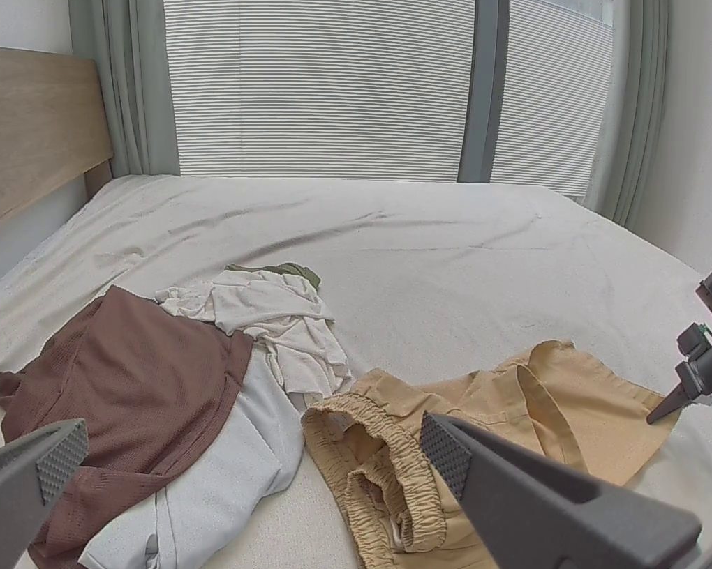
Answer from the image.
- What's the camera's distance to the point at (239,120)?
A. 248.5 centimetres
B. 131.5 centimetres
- B
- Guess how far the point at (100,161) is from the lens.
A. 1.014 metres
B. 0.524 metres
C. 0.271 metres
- A
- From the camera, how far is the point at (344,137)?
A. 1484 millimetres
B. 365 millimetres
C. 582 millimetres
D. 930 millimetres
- A
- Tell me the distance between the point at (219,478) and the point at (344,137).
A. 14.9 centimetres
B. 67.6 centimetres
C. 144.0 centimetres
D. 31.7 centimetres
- C
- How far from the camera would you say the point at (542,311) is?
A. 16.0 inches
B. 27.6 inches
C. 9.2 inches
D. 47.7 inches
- B
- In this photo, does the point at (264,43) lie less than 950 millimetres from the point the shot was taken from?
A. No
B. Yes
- A
